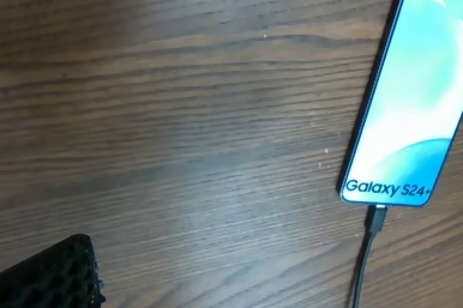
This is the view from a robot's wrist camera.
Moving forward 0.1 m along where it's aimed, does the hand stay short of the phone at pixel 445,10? yes
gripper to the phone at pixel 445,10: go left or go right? right
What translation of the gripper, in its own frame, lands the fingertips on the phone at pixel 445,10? 0.097 m to the right, 0.027 m up and 0.172 m forward
